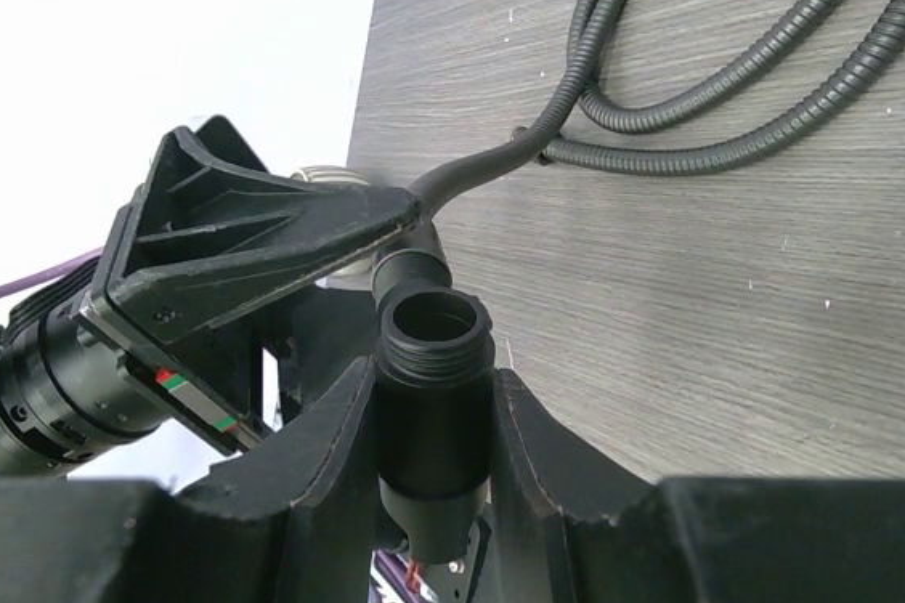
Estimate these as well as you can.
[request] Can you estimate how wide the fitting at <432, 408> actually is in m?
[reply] 0.019 meters
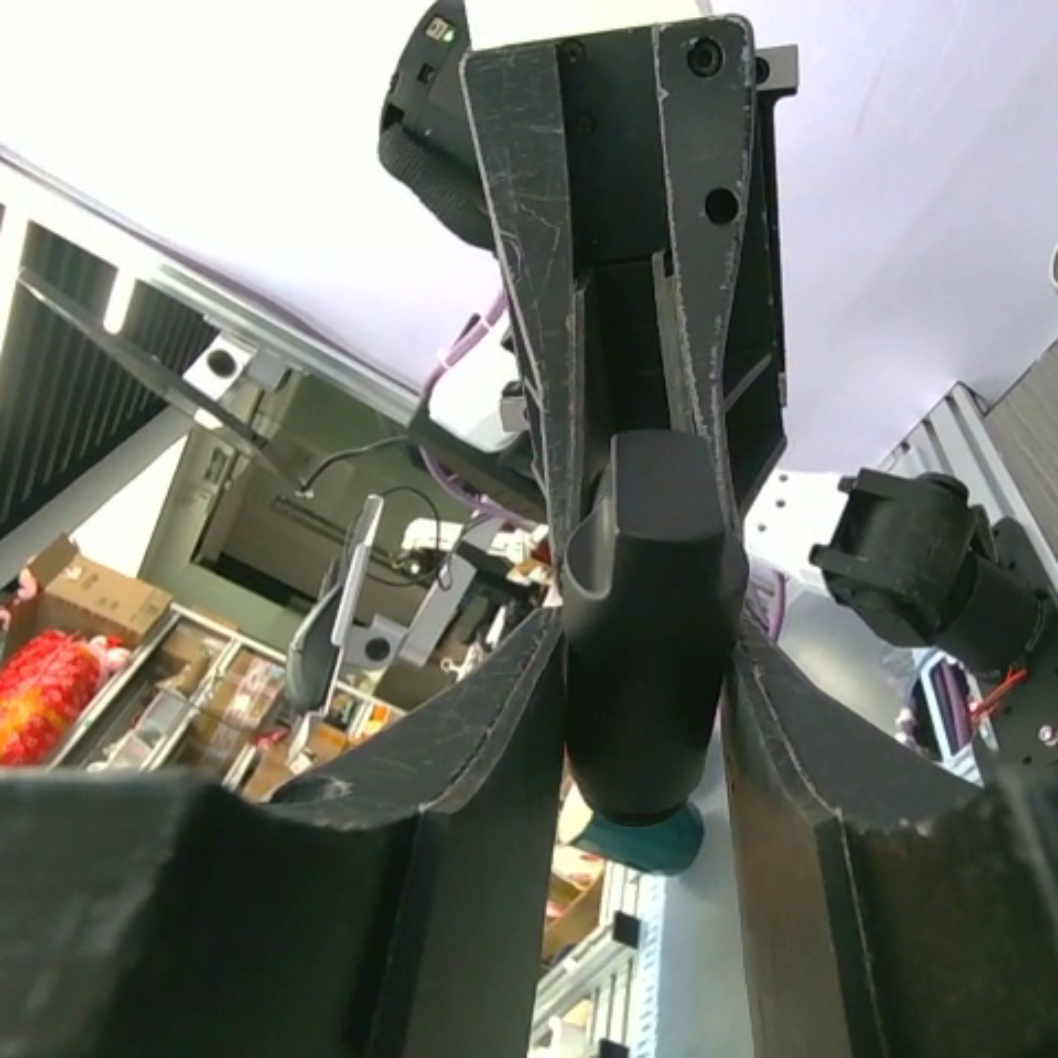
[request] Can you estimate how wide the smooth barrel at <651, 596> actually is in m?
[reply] 0.022 meters
